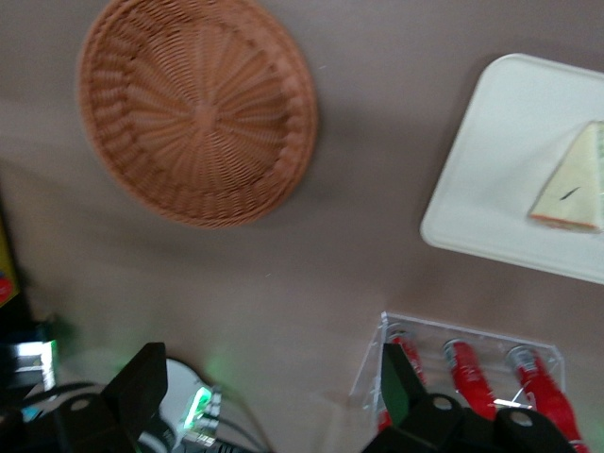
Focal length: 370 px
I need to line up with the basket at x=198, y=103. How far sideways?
Left 12.5 cm
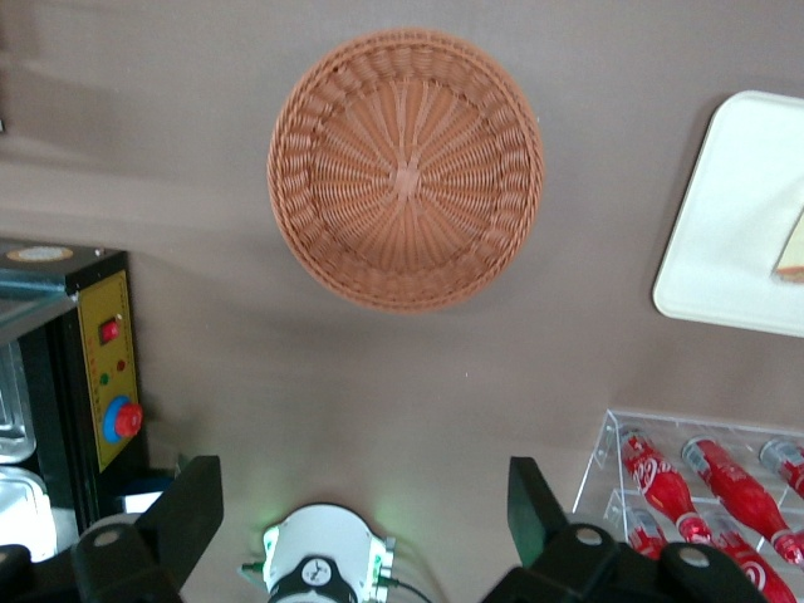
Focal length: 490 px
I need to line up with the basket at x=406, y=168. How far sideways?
Right 1.6 cm
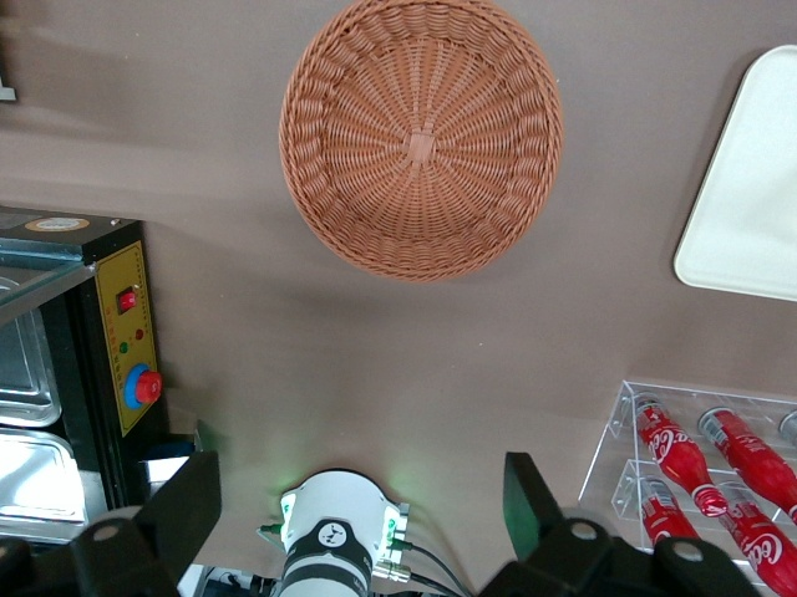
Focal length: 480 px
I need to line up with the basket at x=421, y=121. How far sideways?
Right 3.6 cm
